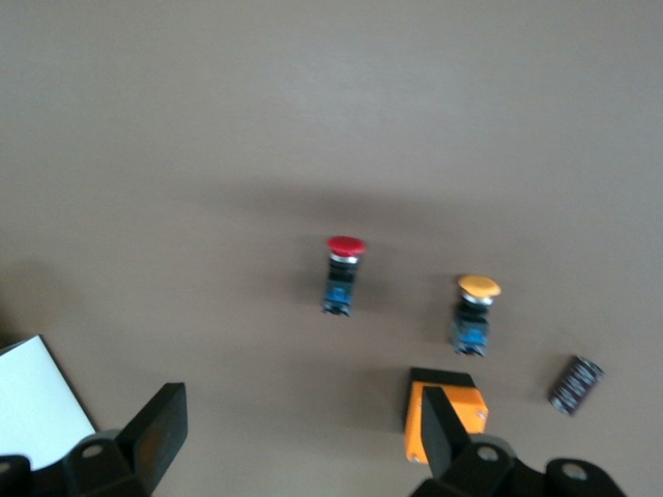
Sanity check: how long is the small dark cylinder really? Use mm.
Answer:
roughly 65 mm
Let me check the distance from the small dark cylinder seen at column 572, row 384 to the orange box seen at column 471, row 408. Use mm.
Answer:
roughly 127 mm
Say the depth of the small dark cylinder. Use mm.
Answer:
roughly 440 mm
